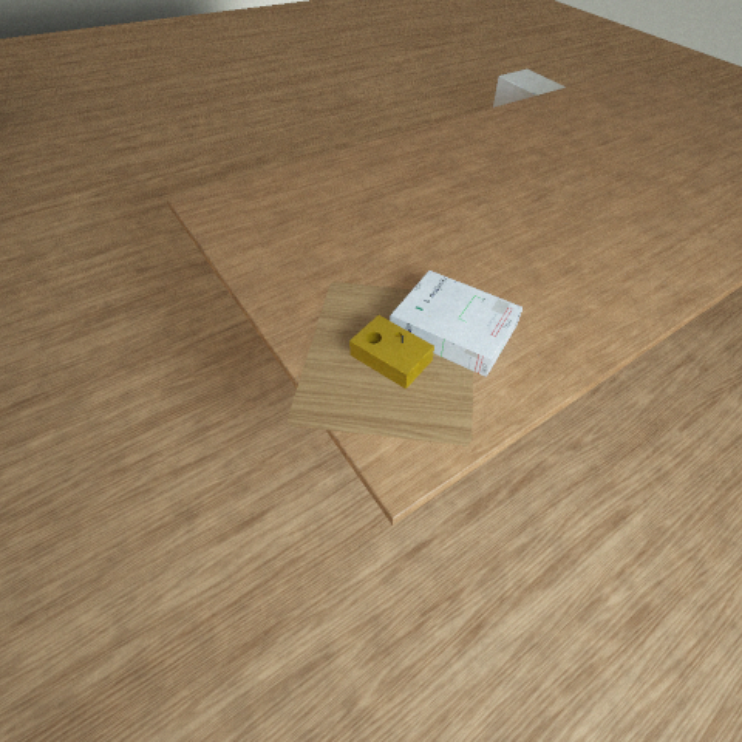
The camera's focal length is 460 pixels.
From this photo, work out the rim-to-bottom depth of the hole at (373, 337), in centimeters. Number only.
2.6
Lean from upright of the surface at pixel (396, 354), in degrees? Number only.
90
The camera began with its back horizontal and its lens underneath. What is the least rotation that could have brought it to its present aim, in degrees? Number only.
39
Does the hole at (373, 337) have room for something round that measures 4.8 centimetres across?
no
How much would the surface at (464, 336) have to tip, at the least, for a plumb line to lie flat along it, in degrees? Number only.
89
